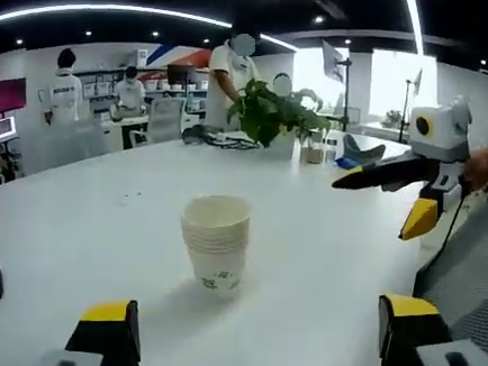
Does the potted plant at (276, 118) miss out on being the more distant of it and the cup from the lens? -> no
Suppose a laser rangefinder on the camera measures both. Which reflection returns later, the potted plant or the cup? -> the potted plant
A scanner reads this picture one horizontal line at a time, beginning with the bottom line. Which of the potted plant or the cup does it reach first? -> the cup
